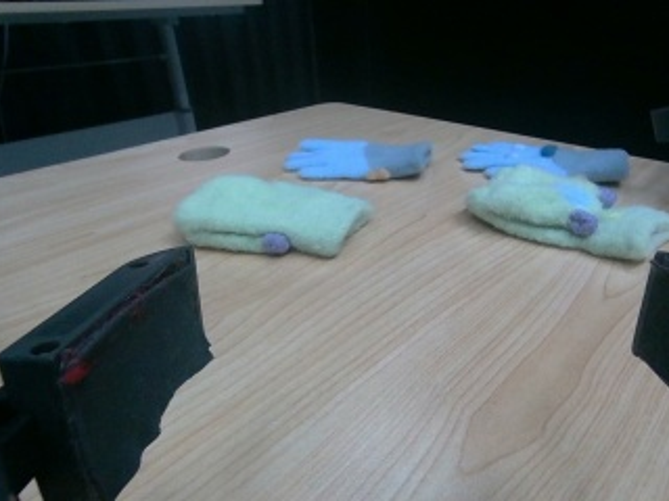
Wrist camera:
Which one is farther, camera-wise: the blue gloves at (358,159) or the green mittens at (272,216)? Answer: The blue gloves is more distant.
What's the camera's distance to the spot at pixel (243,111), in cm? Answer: I'd estimate 223.1 cm.
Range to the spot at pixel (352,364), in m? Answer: Maybe 0.189 m.
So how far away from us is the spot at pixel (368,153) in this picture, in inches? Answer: Maybe 15.7 in.
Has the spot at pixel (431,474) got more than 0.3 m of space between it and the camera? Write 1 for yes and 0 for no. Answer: 0
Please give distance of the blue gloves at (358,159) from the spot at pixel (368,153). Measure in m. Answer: It comes to 0.013 m.
